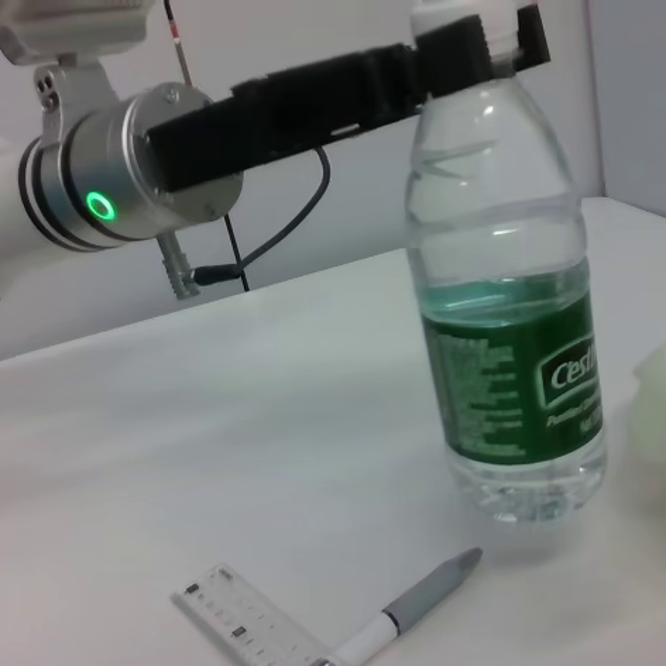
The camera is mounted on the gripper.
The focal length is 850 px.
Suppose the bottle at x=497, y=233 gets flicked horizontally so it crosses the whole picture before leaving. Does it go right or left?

left

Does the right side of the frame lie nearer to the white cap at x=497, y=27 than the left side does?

yes

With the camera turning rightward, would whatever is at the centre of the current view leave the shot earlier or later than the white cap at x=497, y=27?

earlier

